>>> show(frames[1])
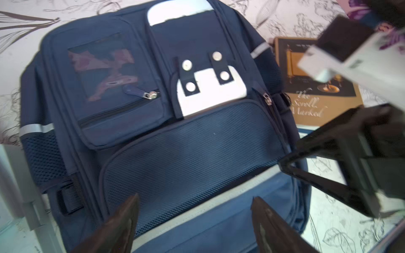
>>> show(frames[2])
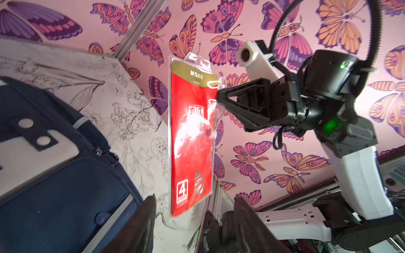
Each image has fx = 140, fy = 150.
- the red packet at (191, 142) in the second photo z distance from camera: 17.7 centimetres
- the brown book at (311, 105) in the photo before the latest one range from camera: 27.6 centimetres
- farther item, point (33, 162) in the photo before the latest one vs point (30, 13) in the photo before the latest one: Point (30, 13) in the photo before the latest one
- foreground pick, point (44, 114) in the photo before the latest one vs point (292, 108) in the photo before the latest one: Point (44, 114) in the photo before the latest one
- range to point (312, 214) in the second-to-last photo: 25.0 centimetres
